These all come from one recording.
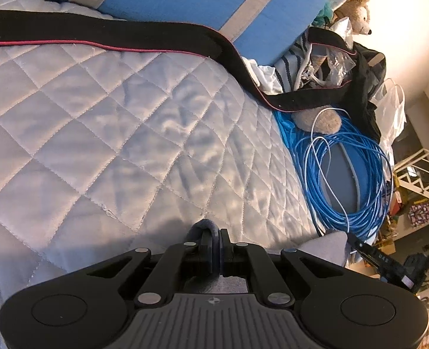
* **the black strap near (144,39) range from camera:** 8.2 inches
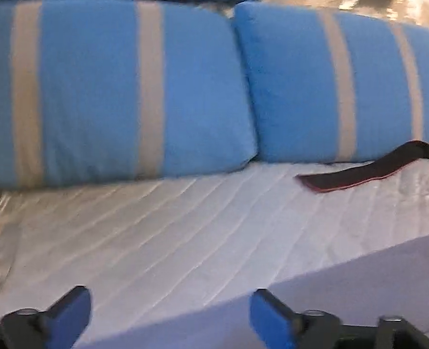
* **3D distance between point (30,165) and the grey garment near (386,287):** 21.5 inches
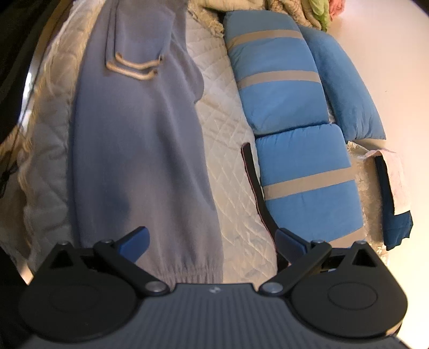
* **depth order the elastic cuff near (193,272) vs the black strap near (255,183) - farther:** the black strap
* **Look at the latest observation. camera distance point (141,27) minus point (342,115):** -15.3 inches
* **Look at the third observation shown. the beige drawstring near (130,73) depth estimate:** 8.5 inches
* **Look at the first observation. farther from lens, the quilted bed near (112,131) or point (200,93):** point (200,93)
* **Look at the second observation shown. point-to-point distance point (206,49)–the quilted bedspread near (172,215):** 12.2 inches
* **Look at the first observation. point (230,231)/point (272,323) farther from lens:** point (230,231)
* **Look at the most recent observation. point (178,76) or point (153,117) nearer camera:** point (153,117)
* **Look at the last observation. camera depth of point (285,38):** 24.0 inches
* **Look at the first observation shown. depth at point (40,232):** 3.5 inches
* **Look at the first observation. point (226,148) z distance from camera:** 9.8 inches
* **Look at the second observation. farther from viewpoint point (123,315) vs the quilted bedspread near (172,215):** the quilted bedspread near (172,215)
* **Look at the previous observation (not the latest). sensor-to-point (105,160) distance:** 22.2 inches
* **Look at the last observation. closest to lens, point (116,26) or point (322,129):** point (116,26)
